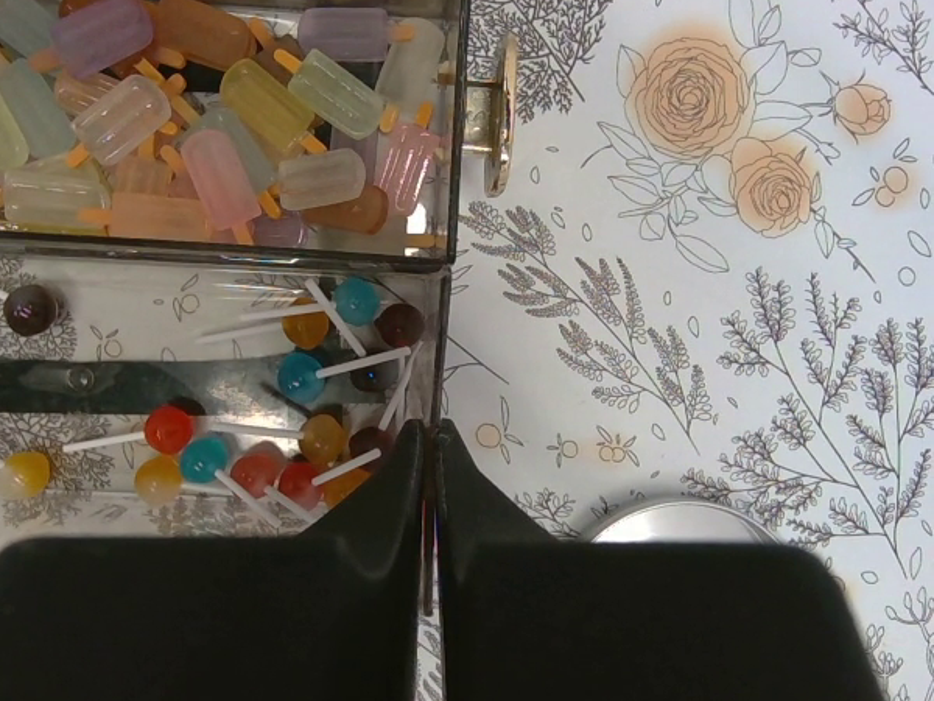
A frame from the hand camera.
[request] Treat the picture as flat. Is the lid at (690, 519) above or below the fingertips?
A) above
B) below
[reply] B) below
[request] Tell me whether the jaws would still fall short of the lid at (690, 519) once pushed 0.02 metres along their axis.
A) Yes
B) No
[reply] B) No
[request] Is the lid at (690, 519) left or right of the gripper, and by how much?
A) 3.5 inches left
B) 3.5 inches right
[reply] B) 3.5 inches right
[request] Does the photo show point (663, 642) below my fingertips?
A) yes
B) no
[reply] A) yes
